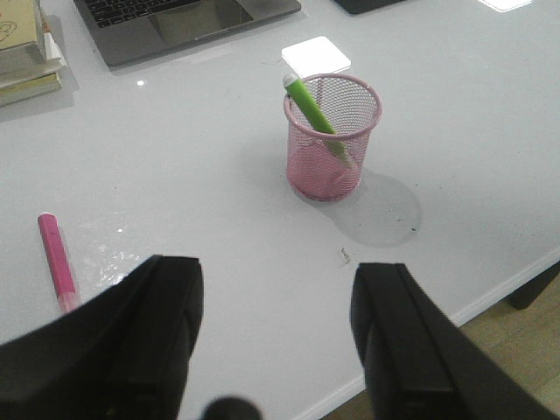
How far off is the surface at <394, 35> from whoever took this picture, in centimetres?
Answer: Close to 63.0 centimetres.
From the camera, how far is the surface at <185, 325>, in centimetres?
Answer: Around 9.5 centimetres.
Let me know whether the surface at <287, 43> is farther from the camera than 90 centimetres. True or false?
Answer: False.
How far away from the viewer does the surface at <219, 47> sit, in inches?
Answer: Roughly 24.1 inches from the viewpoint.
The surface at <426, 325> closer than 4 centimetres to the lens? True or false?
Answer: False.
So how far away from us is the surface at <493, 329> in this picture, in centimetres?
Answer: Looks like 111.8 centimetres.
